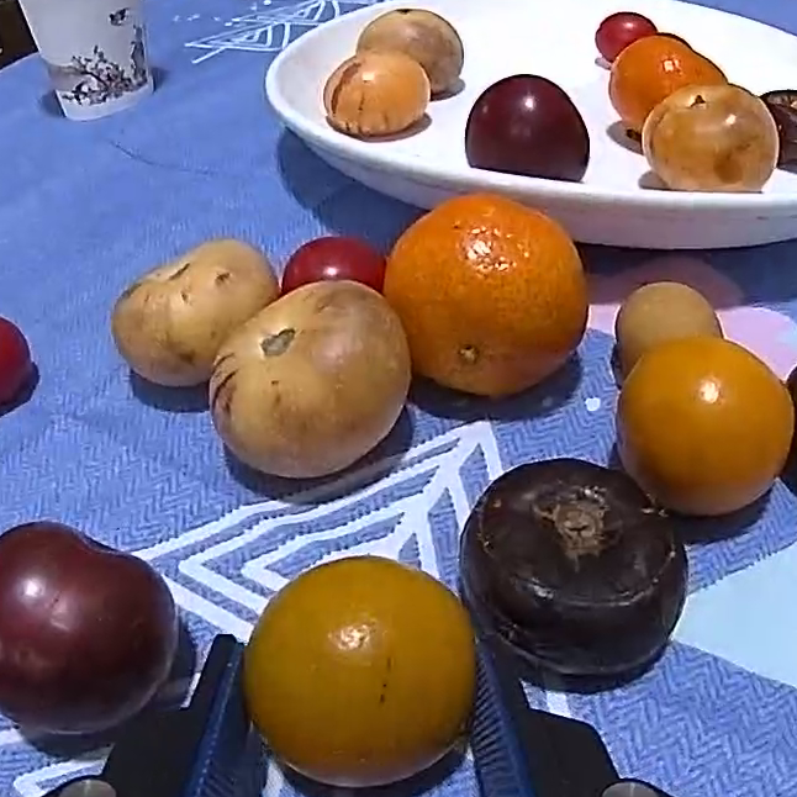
Which is horizontally closer to the image's left edge, the dark brown fruit at (x=575, y=569) or the small yellow-orange fruit at (x=359, y=670)? -> The small yellow-orange fruit
Suppose the dark brown fruit at (x=575, y=569) was accidentally set down in the dark red plum's spot. To return it, should it go right or left in this view? -> Right
To keep a napkin apart from the dark red plum, which side of the photo, left or right, should it be placed on? -> Right
